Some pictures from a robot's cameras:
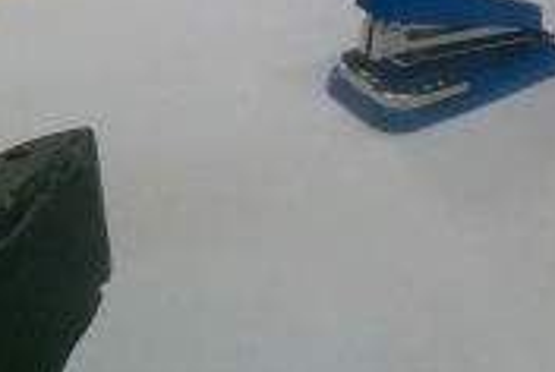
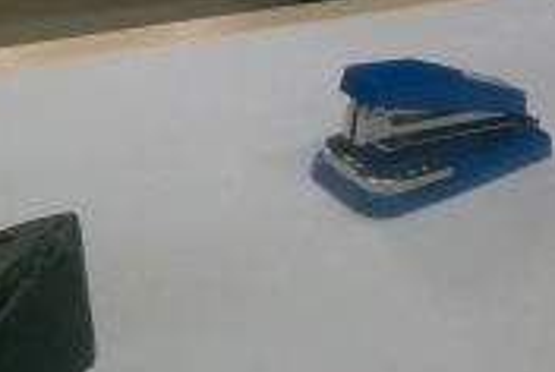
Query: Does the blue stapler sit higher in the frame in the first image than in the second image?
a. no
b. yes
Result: b
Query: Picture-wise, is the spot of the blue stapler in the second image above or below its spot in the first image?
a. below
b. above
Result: a
